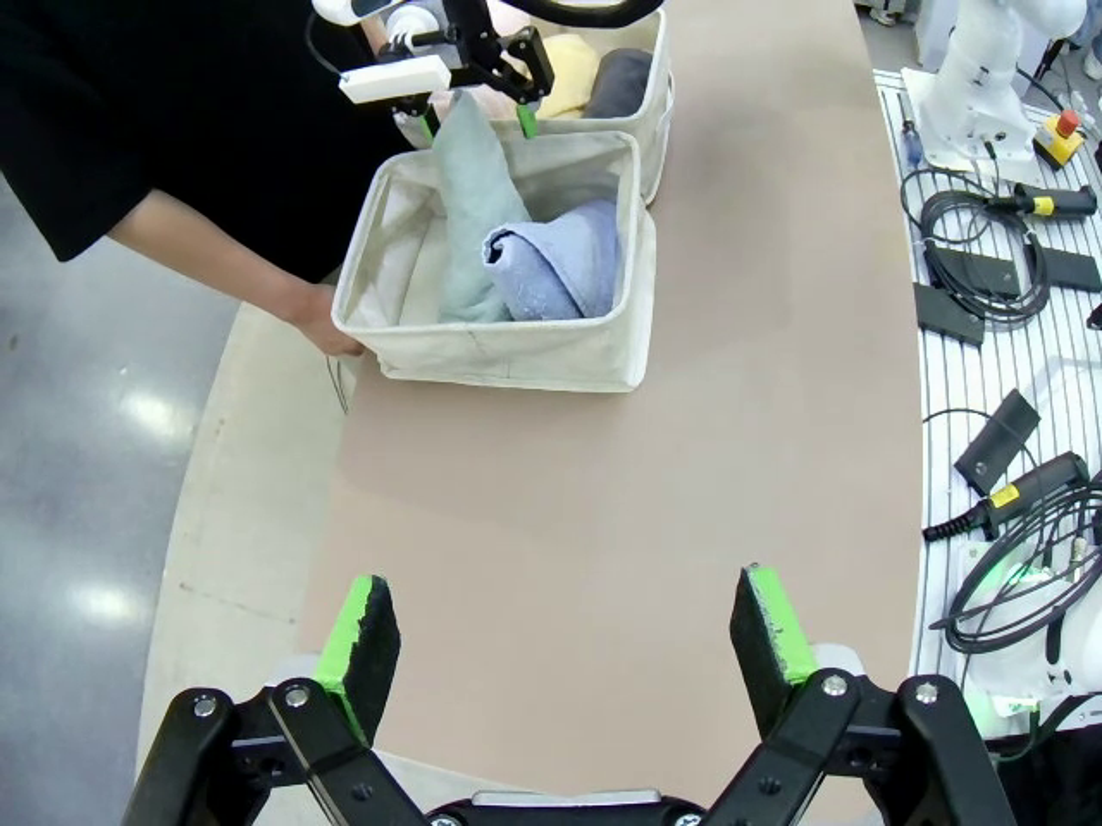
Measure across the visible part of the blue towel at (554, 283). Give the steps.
Actual size ≈ 8.3 cm
Edges: (549, 223), (557, 319)
Apparent size = sqrt((557 - 549)^2 + (319 - 223)^2) = 96 px
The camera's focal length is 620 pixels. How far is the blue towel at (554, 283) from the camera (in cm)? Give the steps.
Distance from the camera = focal length * actual size / apparent size = 620 * 8.3 / 96 = 53.6 cm
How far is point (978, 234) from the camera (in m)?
0.748
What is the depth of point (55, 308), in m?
2.126
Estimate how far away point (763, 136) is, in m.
0.687
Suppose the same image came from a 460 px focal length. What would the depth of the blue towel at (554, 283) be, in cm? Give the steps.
Distance from the camera = focal length * actual size / apparent size = 460 * 8.3 / 96 = 39.8 cm
